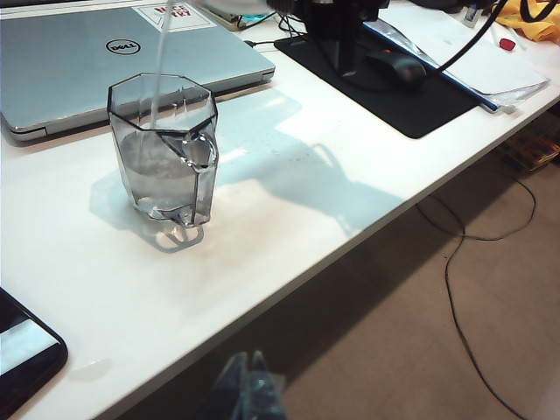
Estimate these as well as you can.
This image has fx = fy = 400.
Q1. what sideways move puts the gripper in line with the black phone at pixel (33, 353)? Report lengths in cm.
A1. left: 15.0 cm

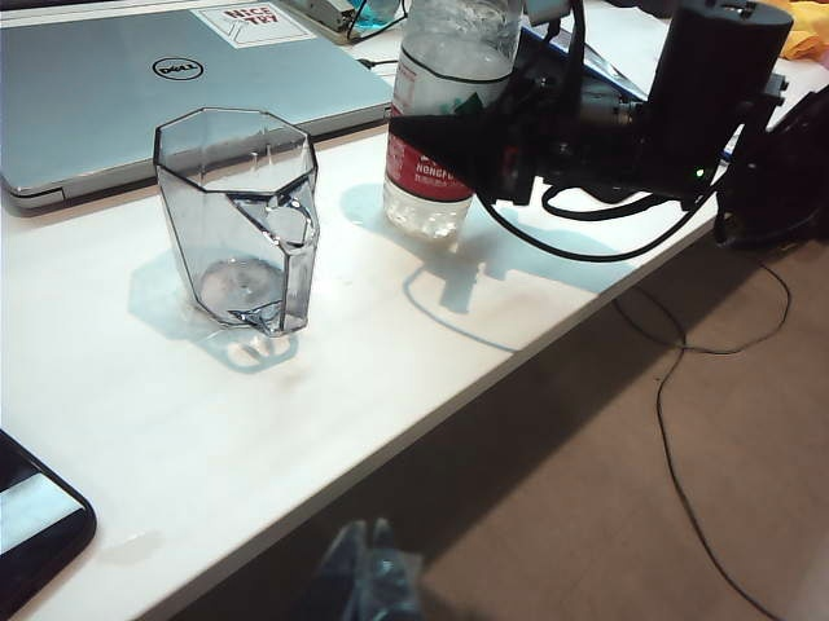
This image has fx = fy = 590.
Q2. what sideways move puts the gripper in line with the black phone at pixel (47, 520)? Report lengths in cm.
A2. left: 15.1 cm

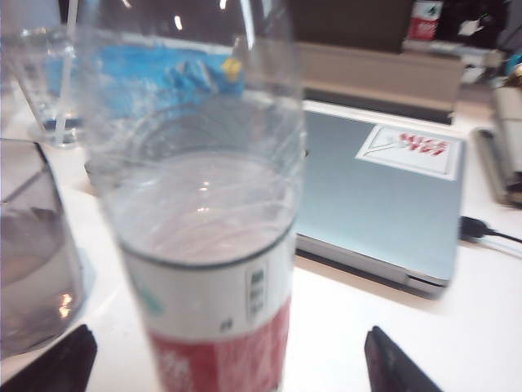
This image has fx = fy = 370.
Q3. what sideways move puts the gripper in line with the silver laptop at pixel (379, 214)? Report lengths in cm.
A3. right: 9.5 cm

